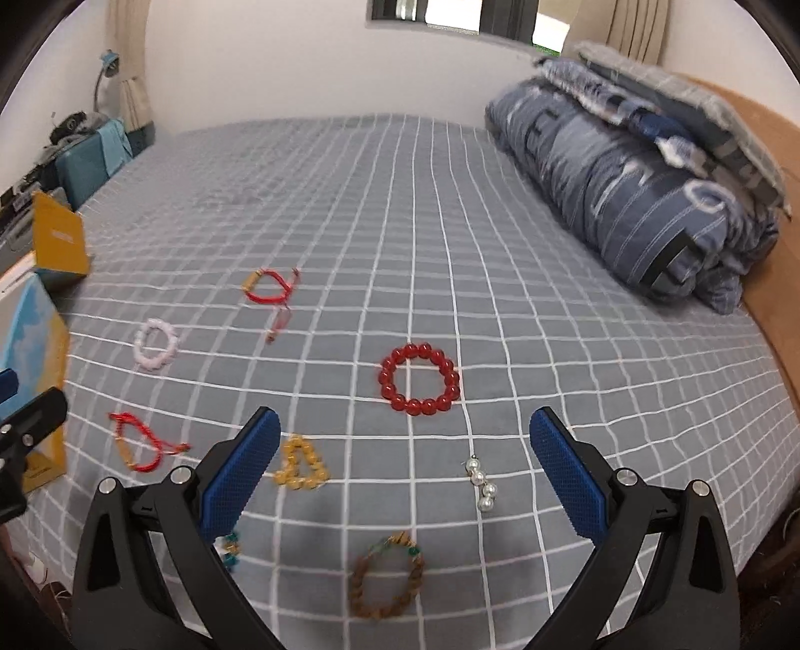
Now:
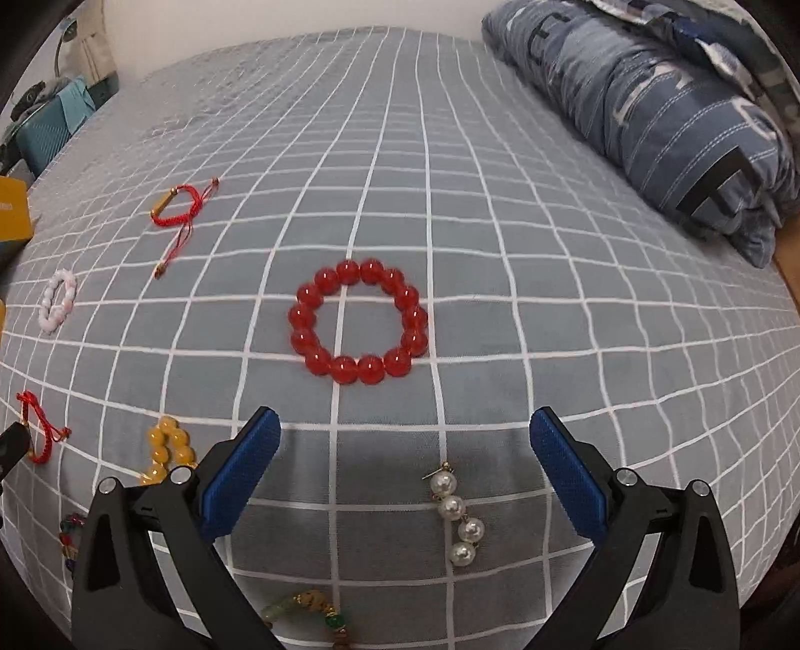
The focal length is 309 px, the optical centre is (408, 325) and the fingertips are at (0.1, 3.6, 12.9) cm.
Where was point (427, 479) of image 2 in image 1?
[464, 464]
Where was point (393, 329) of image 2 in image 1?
[439, 385]
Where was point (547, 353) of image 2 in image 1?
[528, 396]
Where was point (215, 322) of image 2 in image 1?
[326, 378]
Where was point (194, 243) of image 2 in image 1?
[293, 321]
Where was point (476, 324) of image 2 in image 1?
[487, 381]
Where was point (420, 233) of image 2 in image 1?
[451, 326]
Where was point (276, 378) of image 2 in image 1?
[373, 411]
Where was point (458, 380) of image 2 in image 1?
[478, 412]
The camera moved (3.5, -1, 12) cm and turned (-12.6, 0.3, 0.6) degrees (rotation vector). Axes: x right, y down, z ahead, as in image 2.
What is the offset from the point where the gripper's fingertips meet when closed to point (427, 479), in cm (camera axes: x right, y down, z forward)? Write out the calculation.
Same point in image 1: (464, 464)
Lens distortion: small
Corrected for the turn = (464, 464) rotated by (12.6, -0.3, -0.6) degrees = (460, 388)
Shift in y = 388 - 479 = -91 px
Pixels from centre = 388 - 325 = 63 px
Depth = (focal length · move down - pixels from centre · move ahead) / shift = (309 · (-1) - 63 · 12) / (-91) = (-309 - 756) / (-91) = -1065 / (-91) = 11.7 cm
Right of the camera ≈ 0.8 cm
Down from the camera ≈ 6.5 cm
Offset = (right, down, depth) - fingertips = (0.8, 6.5, 11.7) - (0.1, 3.6, 12.9) = (0.7, 2.9, -1.2) cm
Is that point where the fingertips would close? no
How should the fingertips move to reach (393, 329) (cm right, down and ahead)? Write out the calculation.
Same point in image 1: (439, 385)
Lens distortion: small
Corrected for the turn = (439, 385) rotated by (12.6, -0.3, -0.6) degrees = (437, 316)
Shift in x = 437 - 393 = 44 px
Pixels from centre = 437 - 408 = 29 px
Depth = (focal length · move right - pixels from centre · move ahead) / shift = (309 · 3.5 - 29 · 12) / 44 = (1081.5 - 348) / 44 = 733.5 / 44 = 16.7 cm
Right of the camera = (x - centre x) · depth / focal length = (393 - 408) · 16.7 / 309 = -0.8 cm
Down from the camera = (y - centre y) · depth / focal length = (329 - 325) · 16.7 / 309 = 0.2 cm
Offset = (right, down, depth) - fingertips = (-0.8, 0.2, 16.7) - (0.1, 3.6, 12.9) = (-0.9, -3.4, 3.8) cm
Is that point where the fingertips would close? no
